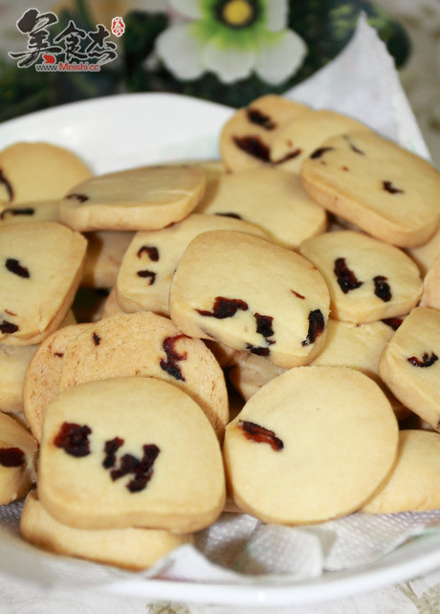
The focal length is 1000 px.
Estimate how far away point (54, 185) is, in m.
0.37
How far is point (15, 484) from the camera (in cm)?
27.7
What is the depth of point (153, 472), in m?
0.26
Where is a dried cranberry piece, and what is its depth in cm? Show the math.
Location: (224, 308)
Opposite edges: (197, 312), (247, 303)
Size in the image = √((247 − 197)² + (312 − 303)²) = 51 px
Real size ≈ 1.4 cm
Distance from the camera = focal length × real size ÷ size in the image = 1000 × 1.4 ÷ 51 = 27.5 cm
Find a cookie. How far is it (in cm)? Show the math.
Location: (130, 458)
Opposite edges: (42, 441), (222, 475)
Size in the image = √((222 − 42)² + (475 − 441)²) = 183 px
Real size ≈ 4.7 cm
Distance from the camera = focal length × real size ÷ size in the image = 1000 × 4.7 ÷ 183 = 25.7 cm
